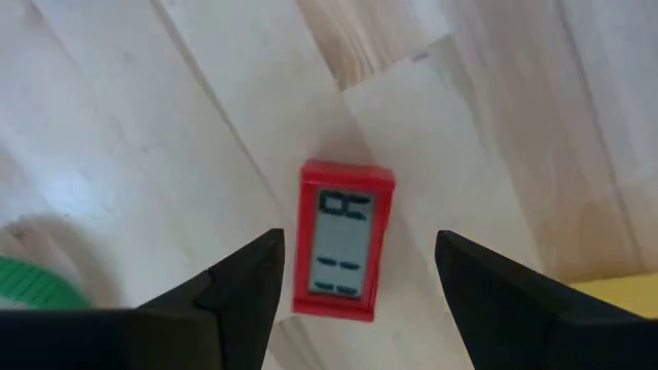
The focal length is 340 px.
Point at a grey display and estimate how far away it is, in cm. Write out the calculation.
Pixel: (343, 252)
Edge pixels: (314, 240), (368, 246)
Size in pixels = √((368 − 314)² + (246 − 240)²) = 54 px
True size ≈ 2.1 cm
Distance from the camera = focal length × true size ÷ size in pixels = 340 × 2.1 ÷ 54 = 13.2 cm
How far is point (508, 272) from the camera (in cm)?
7.5
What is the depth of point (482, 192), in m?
0.133
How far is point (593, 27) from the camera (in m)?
0.113
